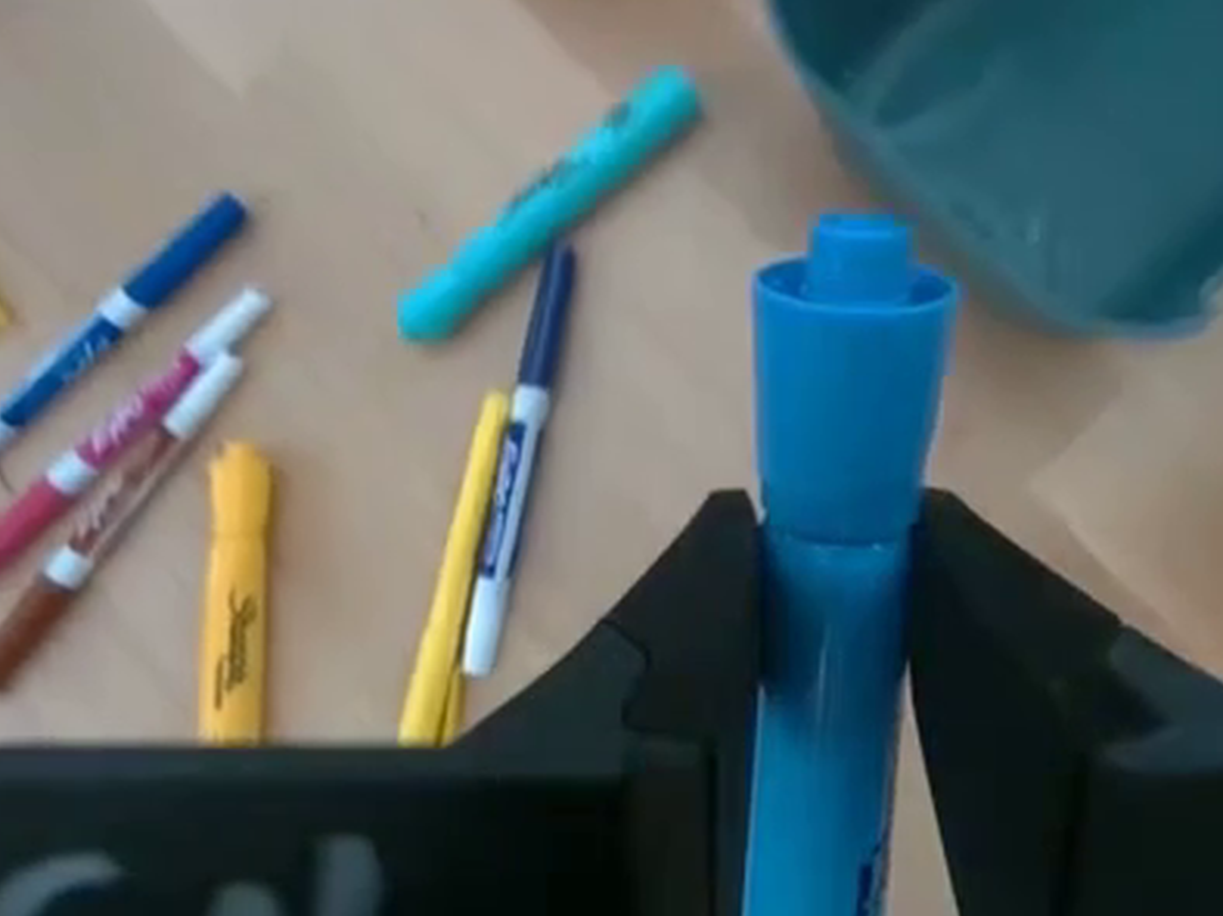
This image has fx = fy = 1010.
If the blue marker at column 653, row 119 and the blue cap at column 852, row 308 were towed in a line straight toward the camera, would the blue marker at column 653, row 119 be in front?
No
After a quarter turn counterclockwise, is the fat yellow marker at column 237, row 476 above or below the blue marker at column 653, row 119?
Below
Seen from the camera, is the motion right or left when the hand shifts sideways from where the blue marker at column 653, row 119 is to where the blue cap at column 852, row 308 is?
Right
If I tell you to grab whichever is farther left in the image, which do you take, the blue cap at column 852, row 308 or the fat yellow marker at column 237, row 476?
The fat yellow marker
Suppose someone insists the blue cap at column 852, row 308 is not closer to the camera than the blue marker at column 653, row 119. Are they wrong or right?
Wrong
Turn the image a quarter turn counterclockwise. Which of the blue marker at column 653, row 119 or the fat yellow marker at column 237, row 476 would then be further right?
The fat yellow marker
